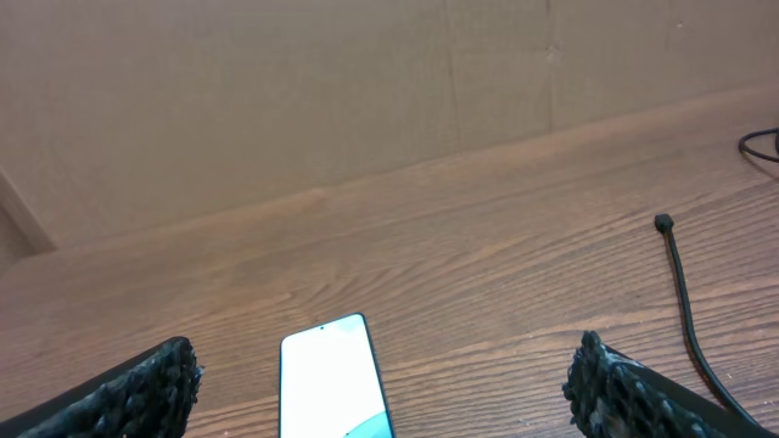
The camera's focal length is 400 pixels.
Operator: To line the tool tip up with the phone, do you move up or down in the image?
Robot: down
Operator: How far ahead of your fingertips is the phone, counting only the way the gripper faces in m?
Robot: 0.121
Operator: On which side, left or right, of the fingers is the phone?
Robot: left
